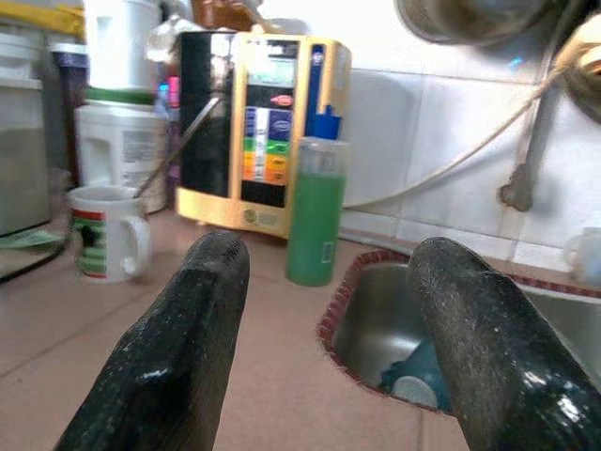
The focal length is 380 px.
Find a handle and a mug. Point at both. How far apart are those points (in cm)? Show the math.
Handle: pixel (136, 263), depth ~ 40.4 cm
Mug: pixel (109, 225), depth ~ 38.7 cm
Difference in the image plane ~ 4.6 cm
Depth difference = 40.4 - 38.7 = 1.7 cm
Total distance = sqrt(difference in the image plane**2 + depth difference**2) = sqrt(4.6**2 + 1.7**2) = 4.9 cm
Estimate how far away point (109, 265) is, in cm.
40.1
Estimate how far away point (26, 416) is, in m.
0.241
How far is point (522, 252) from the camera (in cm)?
61.6
